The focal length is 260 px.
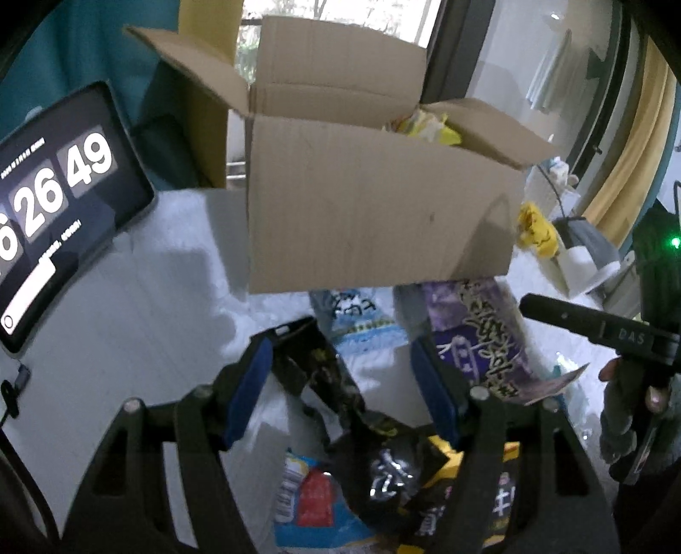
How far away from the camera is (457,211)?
19.1 centimetres

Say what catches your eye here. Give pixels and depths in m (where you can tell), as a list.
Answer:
- black packet [315, 375]: 0.152 m
- long purple packet [481, 341]: 0.180 m
- open cardboard box [375, 204]: 0.165 m
- tablet [51, 200]
- blue-and-white packet [357, 320]: 0.187 m
- yellow packet [430, 127]: 0.263 m

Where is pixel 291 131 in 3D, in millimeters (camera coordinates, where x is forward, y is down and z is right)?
(127, -80, -26)

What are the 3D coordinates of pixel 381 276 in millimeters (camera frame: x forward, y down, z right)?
(196, 0, 32)

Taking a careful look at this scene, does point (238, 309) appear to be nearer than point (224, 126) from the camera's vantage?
Yes

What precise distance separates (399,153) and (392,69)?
0.940 ft

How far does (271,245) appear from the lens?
15.6cm

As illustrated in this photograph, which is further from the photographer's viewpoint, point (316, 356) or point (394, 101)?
point (394, 101)

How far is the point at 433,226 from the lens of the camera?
190mm

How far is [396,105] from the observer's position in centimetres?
34.6

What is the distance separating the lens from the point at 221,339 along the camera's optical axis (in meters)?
0.176

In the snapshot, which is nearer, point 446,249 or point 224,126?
point 446,249

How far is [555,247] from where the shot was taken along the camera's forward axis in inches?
11.03

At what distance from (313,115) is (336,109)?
0.035 meters

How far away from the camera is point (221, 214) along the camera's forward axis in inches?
10.37

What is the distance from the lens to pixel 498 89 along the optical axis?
1318mm

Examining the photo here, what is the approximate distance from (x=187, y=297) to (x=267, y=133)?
0.144 meters

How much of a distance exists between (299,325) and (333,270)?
5.0 centimetres
